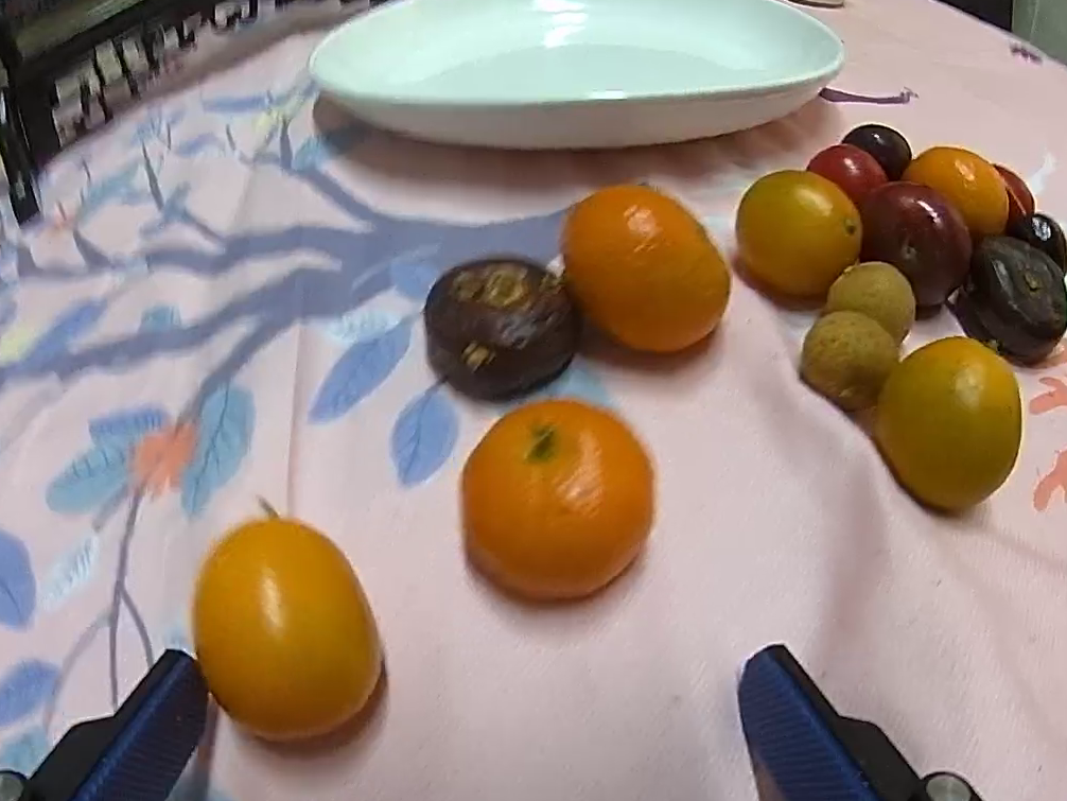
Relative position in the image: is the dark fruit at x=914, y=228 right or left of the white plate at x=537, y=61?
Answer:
right
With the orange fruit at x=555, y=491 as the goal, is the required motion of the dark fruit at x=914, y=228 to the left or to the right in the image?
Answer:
left
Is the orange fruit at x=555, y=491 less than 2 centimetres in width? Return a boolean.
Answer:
false
